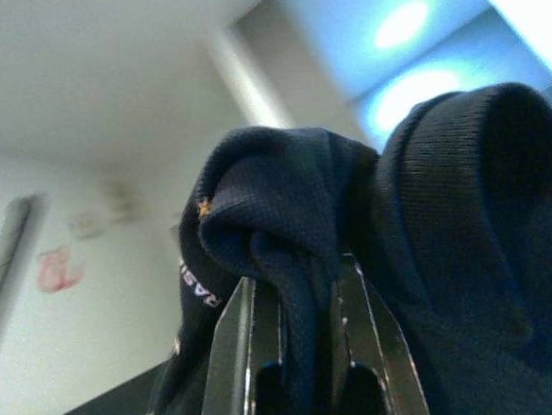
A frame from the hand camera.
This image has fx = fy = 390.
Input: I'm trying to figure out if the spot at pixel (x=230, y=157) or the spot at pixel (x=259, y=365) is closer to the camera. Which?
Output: Pretty sure it's the spot at pixel (x=259, y=365).
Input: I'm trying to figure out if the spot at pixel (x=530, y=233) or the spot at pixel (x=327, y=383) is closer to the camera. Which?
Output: Pretty sure it's the spot at pixel (x=327, y=383).
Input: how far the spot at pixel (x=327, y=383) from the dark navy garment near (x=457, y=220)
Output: Just about 4.4 cm.
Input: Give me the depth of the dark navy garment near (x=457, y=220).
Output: Approximately 8.5 cm.
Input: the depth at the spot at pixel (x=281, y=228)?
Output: Close to 7.5 cm.
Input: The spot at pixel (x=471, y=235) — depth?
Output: The camera is 8.4 cm from the spot at pixel (x=471, y=235).
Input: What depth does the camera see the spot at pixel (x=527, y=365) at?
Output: 8.3 cm or so.
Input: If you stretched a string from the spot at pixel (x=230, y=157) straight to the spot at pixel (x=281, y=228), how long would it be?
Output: It's about 2.2 cm.
